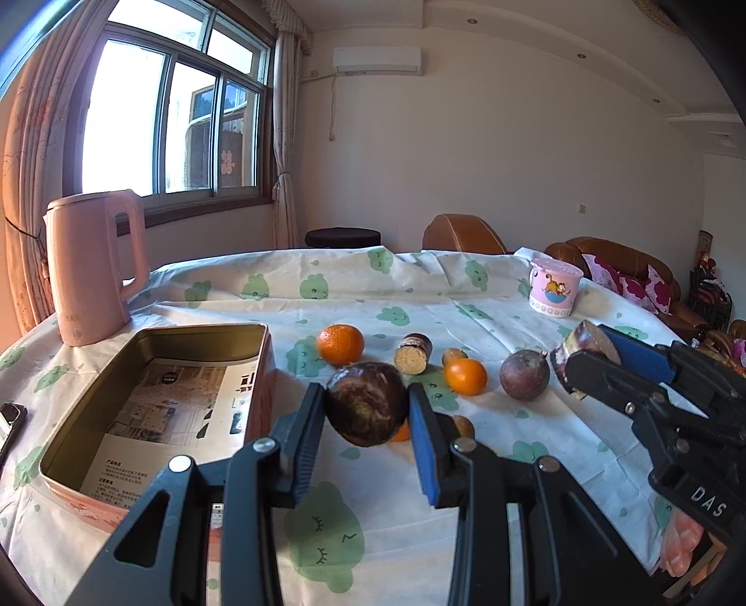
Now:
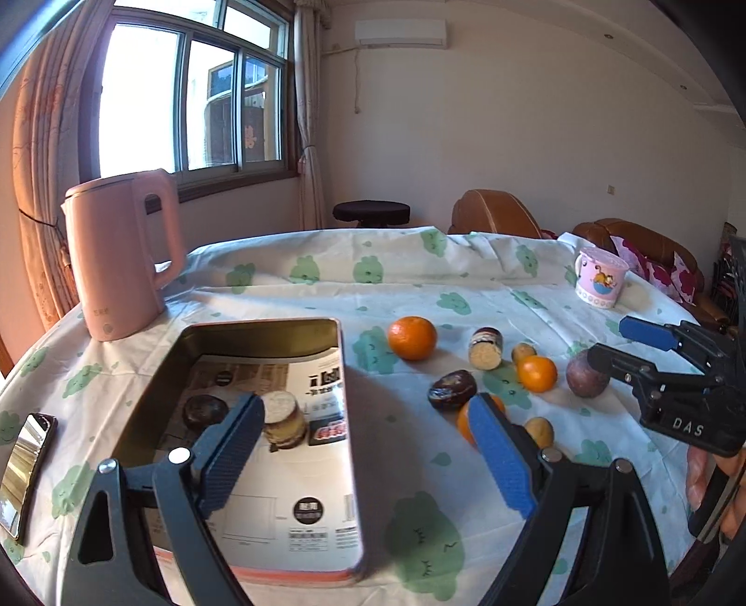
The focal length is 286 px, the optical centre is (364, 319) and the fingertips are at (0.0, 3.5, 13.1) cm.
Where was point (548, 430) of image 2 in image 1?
[466, 427]
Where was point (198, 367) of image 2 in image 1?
[150, 368]
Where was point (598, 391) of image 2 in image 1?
[535, 392]
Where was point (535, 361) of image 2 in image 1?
[462, 363]
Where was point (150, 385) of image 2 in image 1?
[101, 380]
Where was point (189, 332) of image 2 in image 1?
[142, 336]
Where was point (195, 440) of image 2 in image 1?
[137, 426]
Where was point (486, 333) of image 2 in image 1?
[412, 338]
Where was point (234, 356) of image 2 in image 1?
[181, 359]
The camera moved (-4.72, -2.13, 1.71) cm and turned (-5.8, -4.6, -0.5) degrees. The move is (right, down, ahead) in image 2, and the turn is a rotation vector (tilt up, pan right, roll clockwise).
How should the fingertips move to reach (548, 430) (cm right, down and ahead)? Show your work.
In image 1: (466, 427)
Lens distortion: too large to triangulate
Depth by eye ≈ 16.1 cm
Right of the camera ≈ 13.0 cm
Down from the camera ≈ 7.9 cm
From the fingertips = (right, down, depth) − fingertips = (13.0, 7.9, 16.1) − (0.0, 3.5, 13.1) = (13.0, 4.4, 3.0) cm
Between the fingers? no
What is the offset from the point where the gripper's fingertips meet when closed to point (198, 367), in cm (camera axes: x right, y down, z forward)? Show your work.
In image 1: (150, 368)
Lens distortion: too large to triangulate
Depth by eye ≈ 23.8 cm
Right of the camera ≈ -15.9 cm
Down from the camera ≈ 4.6 cm
From the fingertips = (right, down, depth) − fingertips = (-15.9, 4.6, 23.8) − (0.0, 3.5, 13.1) = (-15.9, 1.1, 10.7) cm
Between the fingers? no
